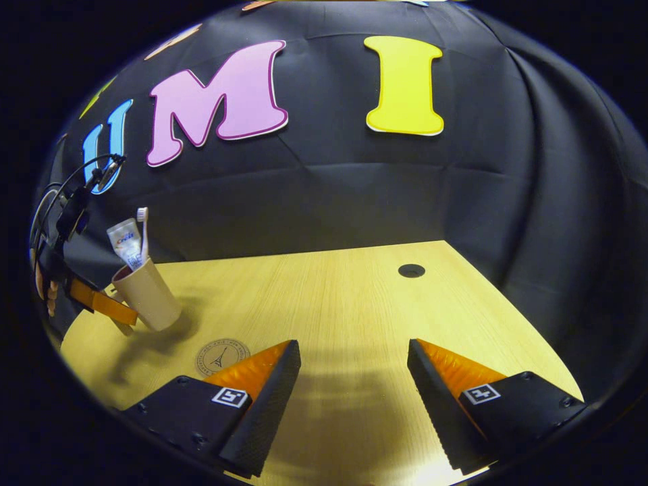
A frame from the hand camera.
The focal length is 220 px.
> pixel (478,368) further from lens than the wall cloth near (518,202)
No
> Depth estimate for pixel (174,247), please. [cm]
52.7cm
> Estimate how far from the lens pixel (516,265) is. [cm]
39.1cm
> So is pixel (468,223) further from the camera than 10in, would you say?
Yes
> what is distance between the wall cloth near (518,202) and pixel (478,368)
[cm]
55.0cm
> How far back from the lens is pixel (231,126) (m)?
0.349m
